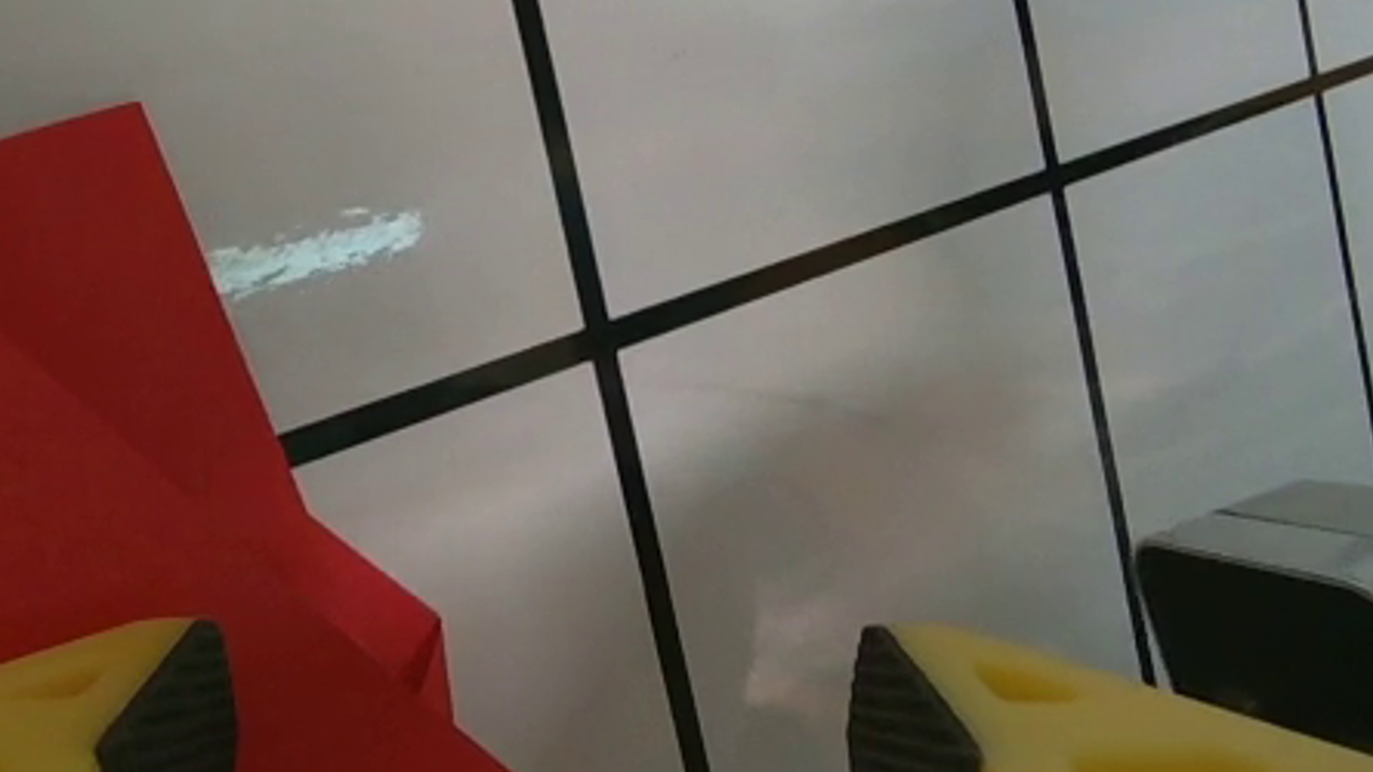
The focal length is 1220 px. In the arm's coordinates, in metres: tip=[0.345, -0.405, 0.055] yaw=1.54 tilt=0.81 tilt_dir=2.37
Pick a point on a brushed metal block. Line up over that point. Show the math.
Brushed metal block: pixel (1331, 616)
Where the gripper would land: (341, 603)
Offset right in the picture ≈ 0.078 m
Offset up in the picture ≈ -0.001 m
Picture right, in the arm's axes = (cos(yaw), sin(yaw)) = (cos(1.54), sin(1.54)) = (0.031, 1.000)
Picture up, in the arm's axes = (-sin(yaw), cos(yaw)) = (-1.000, 0.031)
Move = offset right · picture right + offset up · picture up = 0.078 · (0.031, 1.000) + (-0.001) · (-1.000, 0.031) = (0.003, 0.078) m
Goal = tip + move = (0.345, -0.405) + (0.003, 0.078) = (0.348, -0.327) m
Distance to move = √(0.003² + 0.078²) = 0.078 m
Lined up before moving (within 0.02 m)? 0.078 ≥ 0.02, so no
